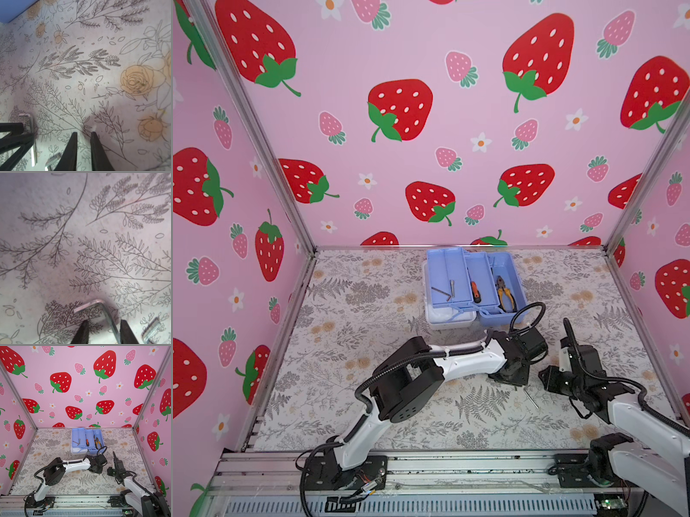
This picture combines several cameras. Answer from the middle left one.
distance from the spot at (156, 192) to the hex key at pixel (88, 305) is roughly 3.9 inches
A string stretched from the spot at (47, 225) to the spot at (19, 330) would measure 3.1 inches.
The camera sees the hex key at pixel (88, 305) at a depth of 3.6 inches.
